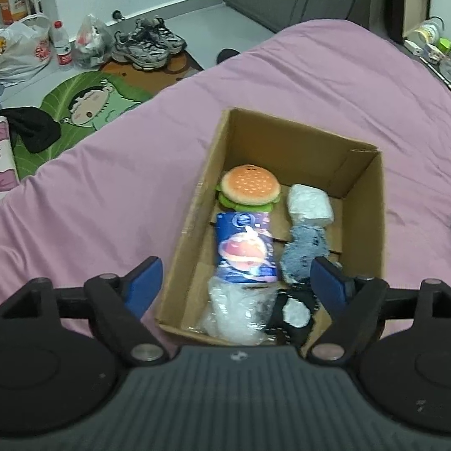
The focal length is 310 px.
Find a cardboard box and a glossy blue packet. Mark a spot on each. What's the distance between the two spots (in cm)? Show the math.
Cardboard box: pixel (302, 153), depth ~ 30.6 cm
Glossy blue packet: pixel (244, 238), depth ~ 28.2 cm
Gap across the image ~ 10.0 cm
Depth gap = 30.6 - 28.2 = 2.4 cm
Distance = sqrt(gap across the image**2 + depth gap**2) = sqrt(10.0**2 + 2.4**2) = 10.3 cm
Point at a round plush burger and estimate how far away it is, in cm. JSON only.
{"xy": [248, 185], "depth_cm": 30.6}
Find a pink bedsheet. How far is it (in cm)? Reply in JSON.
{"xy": [106, 206], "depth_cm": 30.6}
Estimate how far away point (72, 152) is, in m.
0.333
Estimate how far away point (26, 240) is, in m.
0.266
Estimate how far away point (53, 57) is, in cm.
105.5
